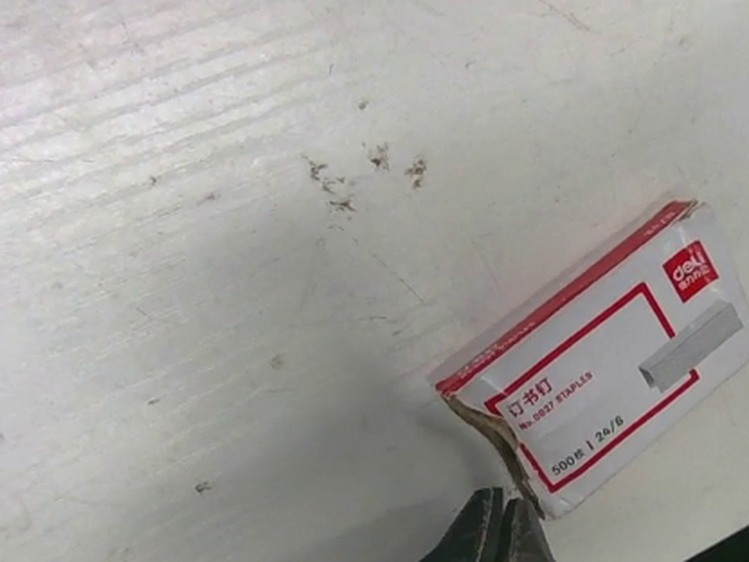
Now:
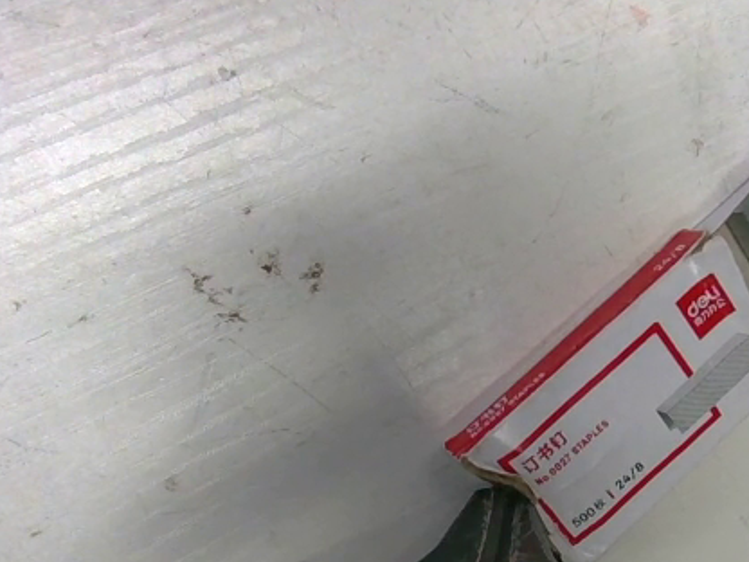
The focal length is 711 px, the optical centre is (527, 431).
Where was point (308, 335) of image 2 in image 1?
[408, 229]
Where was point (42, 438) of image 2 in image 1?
[164, 310]
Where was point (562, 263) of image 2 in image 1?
[638, 178]
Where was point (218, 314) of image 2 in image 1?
[330, 202]
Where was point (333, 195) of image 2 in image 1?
[439, 97]
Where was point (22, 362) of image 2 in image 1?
[152, 235]
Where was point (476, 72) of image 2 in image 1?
out of view
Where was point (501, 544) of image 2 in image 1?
on the gripper
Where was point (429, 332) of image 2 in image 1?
[516, 234]
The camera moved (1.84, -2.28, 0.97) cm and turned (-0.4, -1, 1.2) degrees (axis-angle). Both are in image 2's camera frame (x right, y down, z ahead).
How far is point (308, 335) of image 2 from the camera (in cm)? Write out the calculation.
Same point in image 1: (408, 229)
Lens distortion: small
With the camera's turn undone = (408, 229) rotated by (0.4, 1, -1.2) degrees = (416, 227)
Disparity in x = 416 − 308 = 108 px
Pixels from centre = 416 − 527 = -111 px
Depth = (focal length × move right − pixels from centre × move ahead) ÷ disparity = (711 × 1.84 − (-111) × 0.97) ÷ 108 = (1308.24 − (-107.67)) ÷ 108 = 1415.91 ÷ 108 = 13.1 cm
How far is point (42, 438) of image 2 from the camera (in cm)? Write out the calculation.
Same point in image 1: (164, 310)
Lens distortion: too large to triangulate
Depth by eye ≈ 11.9 cm
